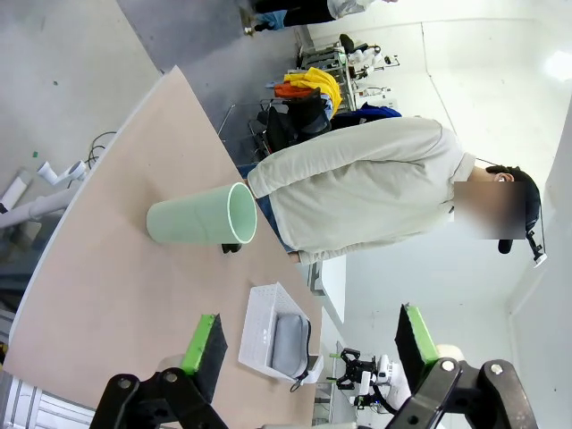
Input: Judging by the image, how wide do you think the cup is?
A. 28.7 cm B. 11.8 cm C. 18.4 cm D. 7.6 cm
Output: D
